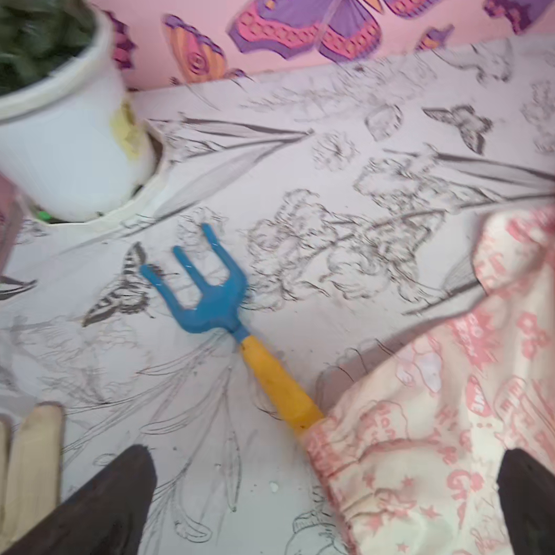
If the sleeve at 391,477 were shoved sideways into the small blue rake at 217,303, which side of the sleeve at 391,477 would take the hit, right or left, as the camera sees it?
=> left
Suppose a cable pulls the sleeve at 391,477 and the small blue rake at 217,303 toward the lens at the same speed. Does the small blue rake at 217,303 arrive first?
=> no
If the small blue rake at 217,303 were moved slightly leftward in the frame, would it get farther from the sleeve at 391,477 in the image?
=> yes
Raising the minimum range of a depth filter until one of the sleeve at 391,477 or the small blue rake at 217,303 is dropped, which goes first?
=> the sleeve
